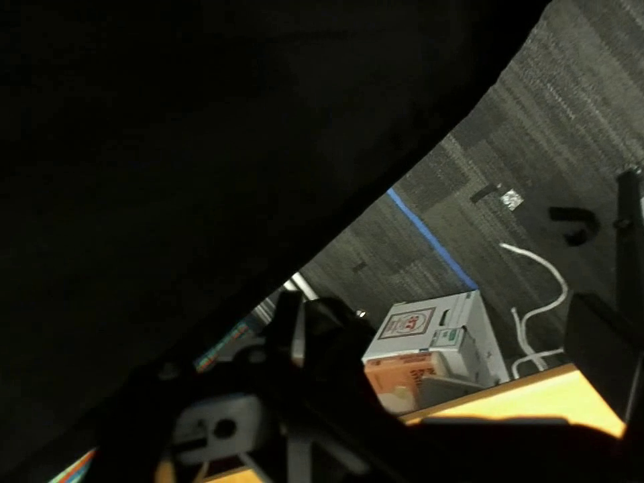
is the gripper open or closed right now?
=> Can't tell, the dark parts in view don't clearly show whether the jaws are open or closed.
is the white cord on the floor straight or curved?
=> It's curved, lying loosely on the carpet.
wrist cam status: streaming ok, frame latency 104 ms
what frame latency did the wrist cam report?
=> 104 ms
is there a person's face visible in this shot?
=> No, none visible.
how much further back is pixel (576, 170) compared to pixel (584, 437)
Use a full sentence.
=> With pixel (584, 437) set to zero depth, pixel (576, 170) sits at 4.1 feet.
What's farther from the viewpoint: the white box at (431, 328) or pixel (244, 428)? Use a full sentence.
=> Given the white box at (431, 328) and pixel (244, 428), the farther one from the lens is the white box at (431, 328).
